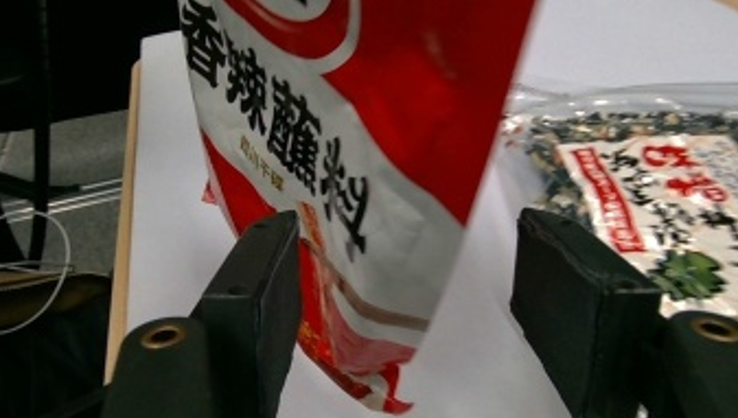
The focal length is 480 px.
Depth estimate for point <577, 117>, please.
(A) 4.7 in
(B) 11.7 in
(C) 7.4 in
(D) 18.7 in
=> (B)
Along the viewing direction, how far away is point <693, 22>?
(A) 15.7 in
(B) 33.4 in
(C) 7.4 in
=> (A)
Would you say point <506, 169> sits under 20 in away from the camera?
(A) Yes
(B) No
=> (A)
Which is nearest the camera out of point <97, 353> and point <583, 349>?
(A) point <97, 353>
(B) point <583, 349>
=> (B)
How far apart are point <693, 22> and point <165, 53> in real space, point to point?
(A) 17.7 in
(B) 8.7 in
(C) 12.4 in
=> (A)
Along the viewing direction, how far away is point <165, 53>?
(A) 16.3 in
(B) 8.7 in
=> (A)
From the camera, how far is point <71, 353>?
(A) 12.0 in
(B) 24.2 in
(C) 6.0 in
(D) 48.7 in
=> (A)
